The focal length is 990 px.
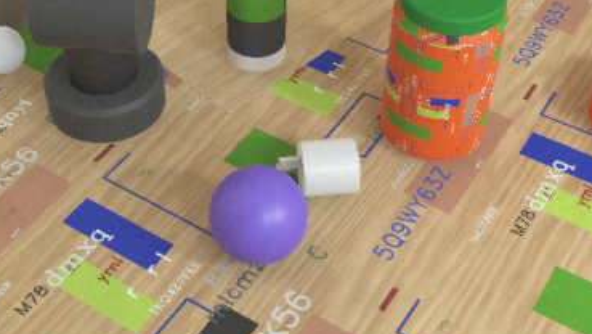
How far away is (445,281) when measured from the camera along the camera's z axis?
680mm

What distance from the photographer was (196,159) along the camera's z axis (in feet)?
2.460

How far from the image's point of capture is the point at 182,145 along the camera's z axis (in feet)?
2.493

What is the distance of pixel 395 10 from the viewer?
0.694m

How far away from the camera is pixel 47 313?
2.128ft

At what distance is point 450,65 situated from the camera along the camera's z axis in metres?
0.681

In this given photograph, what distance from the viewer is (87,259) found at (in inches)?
26.80

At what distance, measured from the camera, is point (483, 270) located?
0.687m

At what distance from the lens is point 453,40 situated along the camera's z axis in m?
0.669
